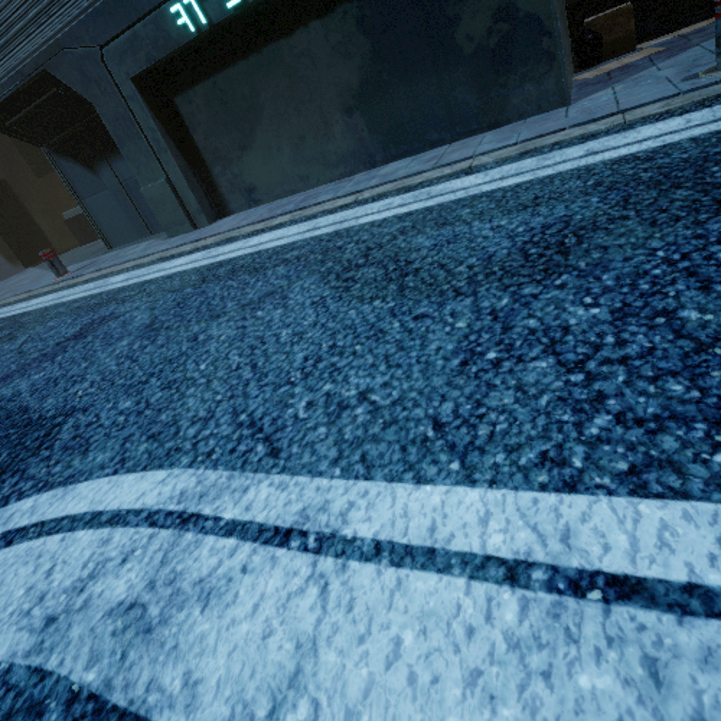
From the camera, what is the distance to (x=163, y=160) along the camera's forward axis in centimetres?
656

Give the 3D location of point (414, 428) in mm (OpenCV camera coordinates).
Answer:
(183, 229, 1608)

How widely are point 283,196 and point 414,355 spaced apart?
5.29 m

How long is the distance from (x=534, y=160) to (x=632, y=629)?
3570mm

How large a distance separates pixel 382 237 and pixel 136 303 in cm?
279

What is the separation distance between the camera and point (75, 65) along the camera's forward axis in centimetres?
609

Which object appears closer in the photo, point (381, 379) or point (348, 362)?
point (381, 379)

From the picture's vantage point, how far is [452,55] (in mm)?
4702

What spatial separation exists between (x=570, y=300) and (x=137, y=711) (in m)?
1.92

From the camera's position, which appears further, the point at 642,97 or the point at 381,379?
the point at 642,97

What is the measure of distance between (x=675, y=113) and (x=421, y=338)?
3.06 m

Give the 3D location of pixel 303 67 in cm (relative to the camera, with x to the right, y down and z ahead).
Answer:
(-69, -355, 529)

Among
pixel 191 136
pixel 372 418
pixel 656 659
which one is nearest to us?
pixel 656 659

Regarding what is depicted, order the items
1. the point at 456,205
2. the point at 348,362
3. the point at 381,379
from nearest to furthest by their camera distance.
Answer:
1. the point at 381,379
2. the point at 348,362
3. the point at 456,205

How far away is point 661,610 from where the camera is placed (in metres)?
0.94

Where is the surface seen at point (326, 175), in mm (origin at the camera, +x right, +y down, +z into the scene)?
(-465, -2522, 6064)

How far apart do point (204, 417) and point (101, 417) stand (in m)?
0.87

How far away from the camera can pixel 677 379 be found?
4.48 feet

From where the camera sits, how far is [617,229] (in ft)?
7.27

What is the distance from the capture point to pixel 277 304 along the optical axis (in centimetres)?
311

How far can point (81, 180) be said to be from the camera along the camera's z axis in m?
8.53

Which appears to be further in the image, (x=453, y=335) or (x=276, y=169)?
(x=276, y=169)

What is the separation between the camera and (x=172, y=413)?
2374 mm
